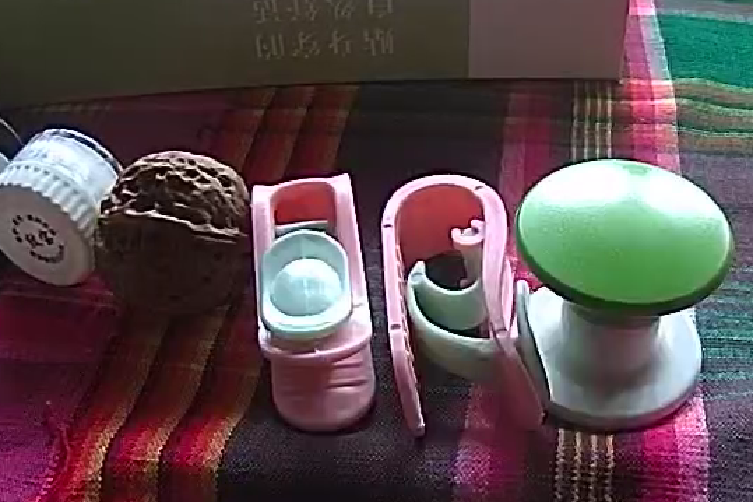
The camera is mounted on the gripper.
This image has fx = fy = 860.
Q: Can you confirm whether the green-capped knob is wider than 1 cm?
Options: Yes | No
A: Yes
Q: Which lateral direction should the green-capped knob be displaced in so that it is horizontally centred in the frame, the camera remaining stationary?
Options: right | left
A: left
